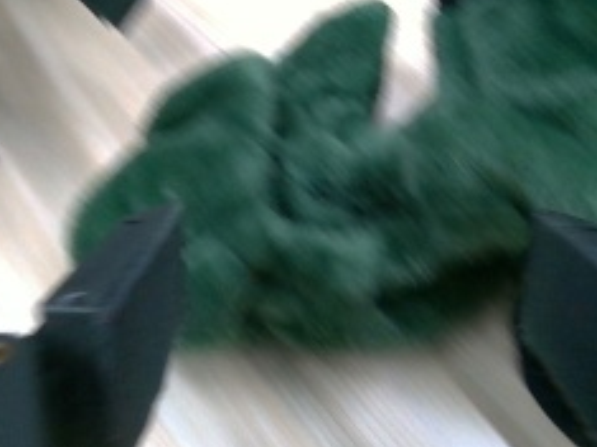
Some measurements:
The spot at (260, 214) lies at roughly 151mm from the camera.
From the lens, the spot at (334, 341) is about 166mm away.
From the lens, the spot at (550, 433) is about 163mm away.
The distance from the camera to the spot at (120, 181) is 163mm.
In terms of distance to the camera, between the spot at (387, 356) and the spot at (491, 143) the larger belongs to the spot at (387, 356).
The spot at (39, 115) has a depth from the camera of 227mm.
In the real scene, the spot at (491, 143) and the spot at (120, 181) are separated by 107mm, point to point.
